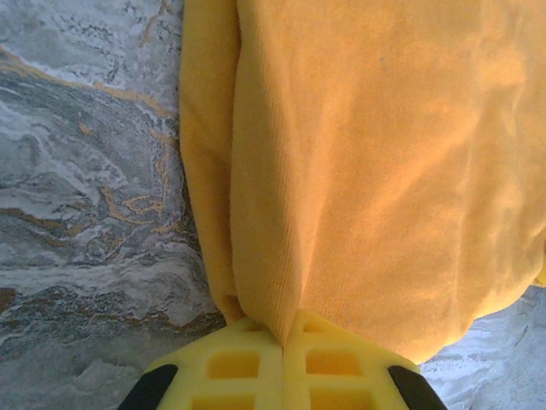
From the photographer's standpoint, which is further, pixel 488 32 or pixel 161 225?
pixel 488 32

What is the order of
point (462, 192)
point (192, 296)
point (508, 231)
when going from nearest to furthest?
point (192, 296) → point (462, 192) → point (508, 231)

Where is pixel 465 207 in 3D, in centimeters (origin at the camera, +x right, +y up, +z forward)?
(8.2, -0.1, 14.4)

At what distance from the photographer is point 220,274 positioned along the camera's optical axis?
0.288 ft

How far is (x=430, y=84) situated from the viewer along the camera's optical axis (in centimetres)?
12.3

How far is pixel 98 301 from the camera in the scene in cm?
7.7

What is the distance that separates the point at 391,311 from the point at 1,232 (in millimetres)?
115

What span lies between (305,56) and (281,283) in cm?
6.4

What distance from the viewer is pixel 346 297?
111mm

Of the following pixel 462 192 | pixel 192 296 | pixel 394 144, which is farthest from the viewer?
pixel 462 192

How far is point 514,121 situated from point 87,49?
185mm

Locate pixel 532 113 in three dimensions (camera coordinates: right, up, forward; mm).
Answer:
(139, 50, 180)

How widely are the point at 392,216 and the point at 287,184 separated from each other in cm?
5.7

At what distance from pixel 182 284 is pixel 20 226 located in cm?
3.8

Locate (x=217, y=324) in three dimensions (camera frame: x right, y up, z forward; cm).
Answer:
(-1.7, -3.4, 9.6)

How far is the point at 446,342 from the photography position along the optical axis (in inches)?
5.38

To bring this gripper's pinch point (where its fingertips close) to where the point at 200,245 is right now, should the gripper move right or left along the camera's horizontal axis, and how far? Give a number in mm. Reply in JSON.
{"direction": "left", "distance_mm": 22}

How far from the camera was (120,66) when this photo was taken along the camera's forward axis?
0.076m

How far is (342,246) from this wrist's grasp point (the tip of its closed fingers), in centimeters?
3.4

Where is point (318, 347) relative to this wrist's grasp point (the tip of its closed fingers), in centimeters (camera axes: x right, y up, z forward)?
(0.7, 0.5, -2.2)

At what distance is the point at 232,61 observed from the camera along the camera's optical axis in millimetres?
84

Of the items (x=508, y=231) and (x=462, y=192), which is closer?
(x=462, y=192)

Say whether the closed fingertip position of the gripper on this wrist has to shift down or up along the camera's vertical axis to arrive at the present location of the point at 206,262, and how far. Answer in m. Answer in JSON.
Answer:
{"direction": "up", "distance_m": 0.020}

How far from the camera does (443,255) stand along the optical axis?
0.132m

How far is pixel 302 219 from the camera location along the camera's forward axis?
97 mm

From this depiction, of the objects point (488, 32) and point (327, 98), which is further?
point (488, 32)
